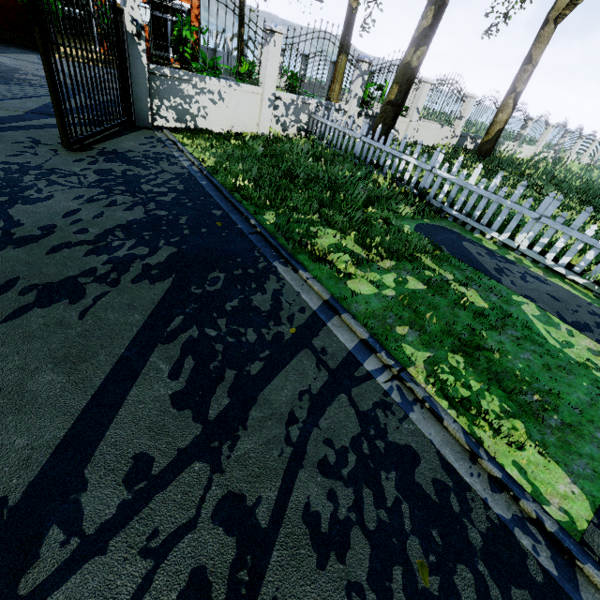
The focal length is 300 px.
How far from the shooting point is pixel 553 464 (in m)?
2.36

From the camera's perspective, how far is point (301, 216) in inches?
201

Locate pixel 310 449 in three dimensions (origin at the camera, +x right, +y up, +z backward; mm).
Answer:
(73, -1018, -2043)

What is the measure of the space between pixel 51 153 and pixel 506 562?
7270 mm

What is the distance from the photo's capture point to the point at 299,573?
1534 mm

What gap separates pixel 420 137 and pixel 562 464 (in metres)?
13.7

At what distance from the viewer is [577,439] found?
258cm

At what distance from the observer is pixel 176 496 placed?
1671 mm

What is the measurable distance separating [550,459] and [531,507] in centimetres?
58

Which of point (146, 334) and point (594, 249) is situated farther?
point (594, 249)

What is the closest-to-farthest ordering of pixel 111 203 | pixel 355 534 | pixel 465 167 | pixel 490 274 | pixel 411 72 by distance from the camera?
pixel 355 534 → pixel 111 203 → pixel 490 274 → pixel 411 72 → pixel 465 167

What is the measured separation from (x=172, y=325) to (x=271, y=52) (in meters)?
8.44

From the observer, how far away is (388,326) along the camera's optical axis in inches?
129

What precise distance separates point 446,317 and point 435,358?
2.53 ft

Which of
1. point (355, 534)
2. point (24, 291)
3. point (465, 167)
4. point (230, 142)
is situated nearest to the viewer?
point (355, 534)

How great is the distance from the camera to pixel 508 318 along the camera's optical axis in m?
3.81

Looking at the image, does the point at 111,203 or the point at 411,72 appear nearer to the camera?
the point at 111,203

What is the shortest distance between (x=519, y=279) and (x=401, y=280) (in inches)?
88.2

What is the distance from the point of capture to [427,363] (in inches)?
117

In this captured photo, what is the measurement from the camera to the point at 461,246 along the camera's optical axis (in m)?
5.50

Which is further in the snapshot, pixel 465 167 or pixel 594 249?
pixel 465 167

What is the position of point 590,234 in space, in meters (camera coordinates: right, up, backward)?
(4.65, 1.05, -4.81)

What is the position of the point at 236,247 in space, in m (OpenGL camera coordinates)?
(-0.82, 0.67, -3.89)
